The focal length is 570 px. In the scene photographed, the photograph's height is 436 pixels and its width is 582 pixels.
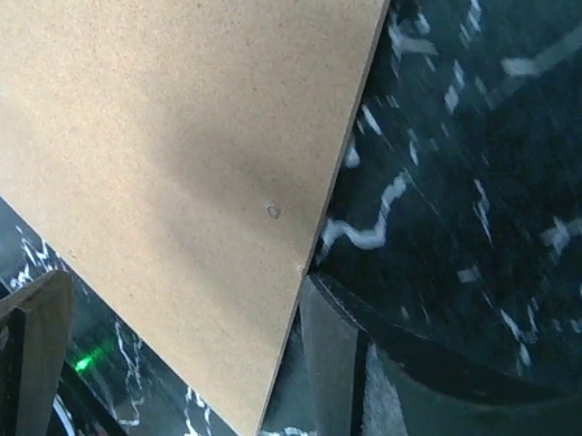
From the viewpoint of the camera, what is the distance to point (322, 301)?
12.2 cm

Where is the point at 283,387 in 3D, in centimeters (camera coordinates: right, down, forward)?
(-0.3, 5.7, 19.1)

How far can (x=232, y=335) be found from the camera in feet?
0.630

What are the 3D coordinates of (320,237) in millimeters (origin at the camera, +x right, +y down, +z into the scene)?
(7, 5, 145)

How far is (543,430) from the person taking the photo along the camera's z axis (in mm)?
50

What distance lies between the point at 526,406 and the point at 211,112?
0.375 ft

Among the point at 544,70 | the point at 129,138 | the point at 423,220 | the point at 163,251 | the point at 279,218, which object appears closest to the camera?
the point at 544,70

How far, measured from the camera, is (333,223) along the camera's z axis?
0.139 metres

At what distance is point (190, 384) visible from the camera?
0.234 m

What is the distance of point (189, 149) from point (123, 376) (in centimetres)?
18.3

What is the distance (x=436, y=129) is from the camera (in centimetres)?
11.1

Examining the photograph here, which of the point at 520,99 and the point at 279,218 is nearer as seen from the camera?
the point at 520,99

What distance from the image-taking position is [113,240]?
22.0cm

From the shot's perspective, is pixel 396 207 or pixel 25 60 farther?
pixel 25 60

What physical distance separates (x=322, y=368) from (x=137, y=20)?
0.331 ft

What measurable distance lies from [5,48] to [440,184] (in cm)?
17.5

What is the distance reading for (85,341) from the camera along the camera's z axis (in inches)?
12.26

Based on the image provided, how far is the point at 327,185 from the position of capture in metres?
0.133

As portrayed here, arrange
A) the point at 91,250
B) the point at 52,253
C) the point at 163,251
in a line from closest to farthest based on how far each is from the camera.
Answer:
the point at 163,251 < the point at 91,250 < the point at 52,253

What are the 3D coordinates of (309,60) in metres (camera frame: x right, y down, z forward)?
(0.003, -0.033, 0.120)

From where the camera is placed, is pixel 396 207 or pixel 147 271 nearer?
pixel 396 207

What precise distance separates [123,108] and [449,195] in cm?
10.4

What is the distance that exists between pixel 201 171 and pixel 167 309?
0.077m
